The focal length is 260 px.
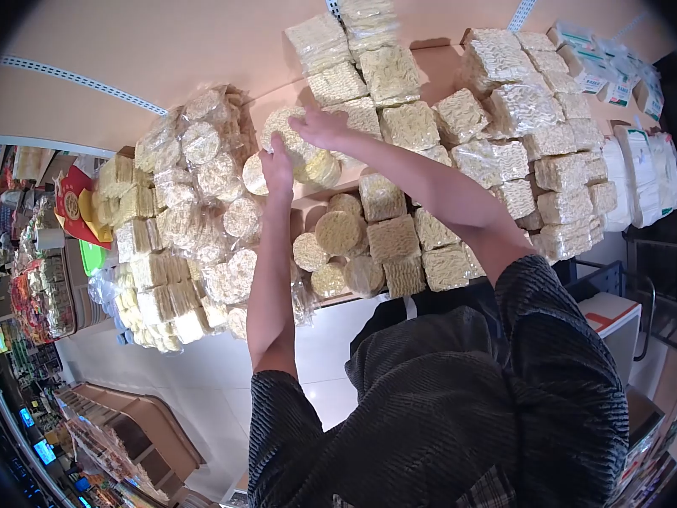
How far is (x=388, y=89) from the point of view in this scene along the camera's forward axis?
0.460m

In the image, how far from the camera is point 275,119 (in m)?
0.486

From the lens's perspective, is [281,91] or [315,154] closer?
[315,154]

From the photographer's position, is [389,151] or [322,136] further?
[322,136]

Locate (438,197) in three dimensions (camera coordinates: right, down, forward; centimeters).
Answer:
(13.2, -7.6, 32.1)

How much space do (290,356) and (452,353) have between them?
268 mm

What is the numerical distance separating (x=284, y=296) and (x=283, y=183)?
198 mm

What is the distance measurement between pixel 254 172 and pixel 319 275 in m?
0.406

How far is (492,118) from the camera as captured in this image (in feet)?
1.587

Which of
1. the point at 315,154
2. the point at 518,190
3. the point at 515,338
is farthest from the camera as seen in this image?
the point at 518,190

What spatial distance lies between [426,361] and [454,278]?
312mm

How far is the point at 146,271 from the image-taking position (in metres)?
0.691

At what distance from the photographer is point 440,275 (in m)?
0.650

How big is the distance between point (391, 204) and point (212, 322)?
28.40 inches

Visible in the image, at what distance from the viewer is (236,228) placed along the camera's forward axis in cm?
68.3

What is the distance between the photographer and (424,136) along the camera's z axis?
20.82 inches

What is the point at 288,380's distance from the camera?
12.92 inches

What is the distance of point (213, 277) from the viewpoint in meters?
0.726

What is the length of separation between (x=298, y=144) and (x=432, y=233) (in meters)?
0.408

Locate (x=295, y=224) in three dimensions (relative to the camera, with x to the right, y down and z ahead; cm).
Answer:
(-15.7, -10.8, 92.9)

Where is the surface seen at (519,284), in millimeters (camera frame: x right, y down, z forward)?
(185, 29, 218)

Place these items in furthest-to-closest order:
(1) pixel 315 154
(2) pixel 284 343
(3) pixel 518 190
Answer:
(3) pixel 518 190
(1) pixel 315 154
(2) pixel 284 343
